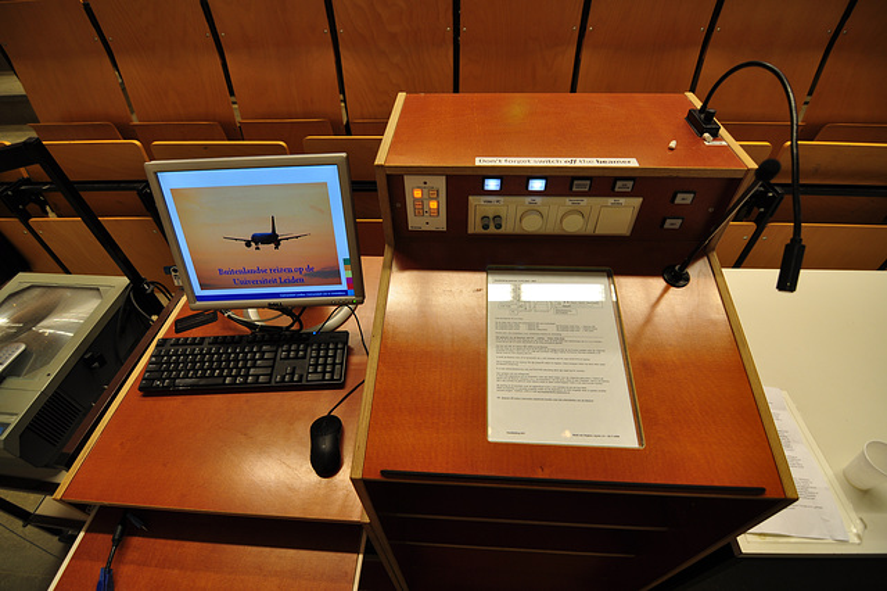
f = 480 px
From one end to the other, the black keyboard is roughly 39.0 cm.
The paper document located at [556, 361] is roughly 22.7 cm across.
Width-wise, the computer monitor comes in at 37.2 cm.
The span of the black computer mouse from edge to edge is 5.0 cm.
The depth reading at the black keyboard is 91.2 cm.
